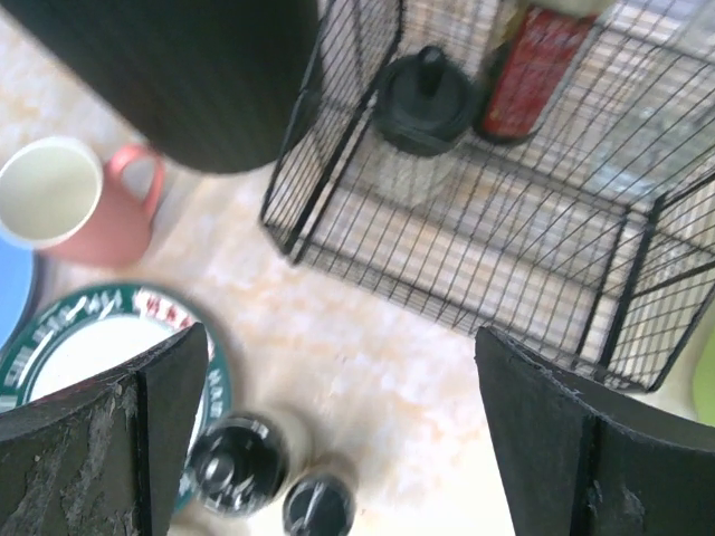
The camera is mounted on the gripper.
<question>The point at column 394, row 402 is less than 10 inches from camera, true?</question>
<answer>Nope.</answer>
<question>Please report the distance between the lens and the black-lidded jar near column 423, row 101. Round it. Write numbers in words.</question>
<answer>Eleven inches.</answer>
<question>dist the red-labelled bottle near column 533, row 67 to the black-lidded jar near column 423, row 101? Round it. Write numbers in words.</question>
<answer>Three inches.</answer>
<question>Who's farther from the camera here, the point at column 434, row 198 or the red-labelled bottle near column 533, row 67?</question>
<answer>The point at column 434, row 198.</answer>
<question>Need depth of the point at column 596, row 318 from the camera. Round it. Write numbers in words.</question>
<answer>Sixteen inches.</answer>
